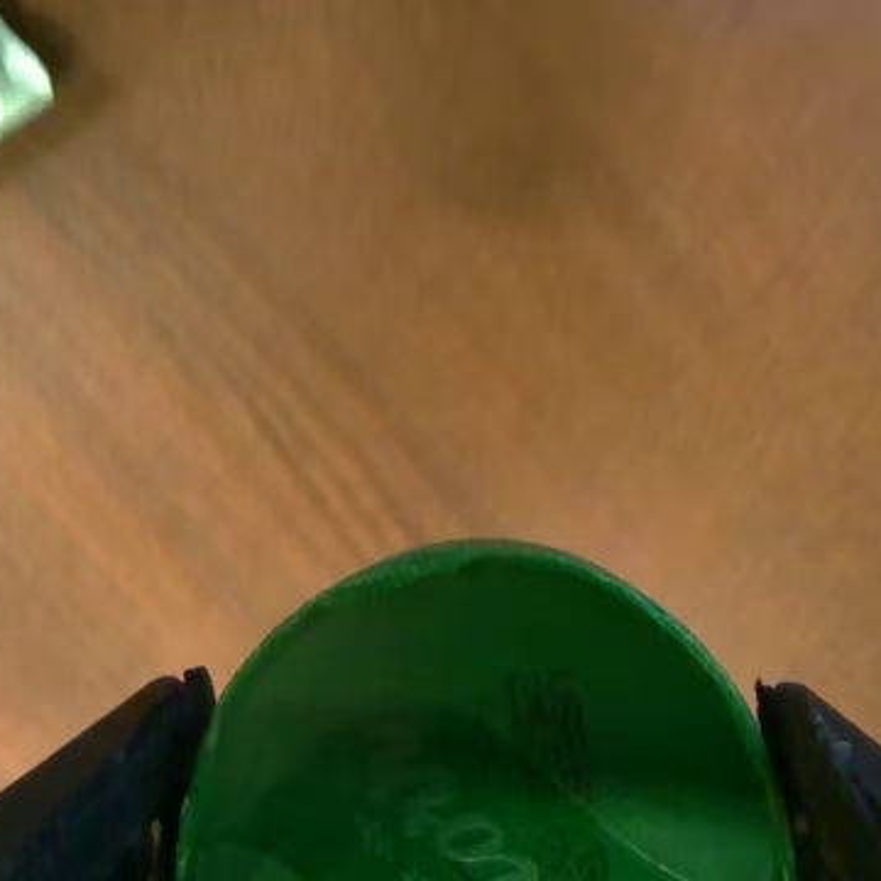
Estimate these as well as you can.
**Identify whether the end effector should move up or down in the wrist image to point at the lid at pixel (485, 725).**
up

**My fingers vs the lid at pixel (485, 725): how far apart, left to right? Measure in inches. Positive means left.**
-0.1

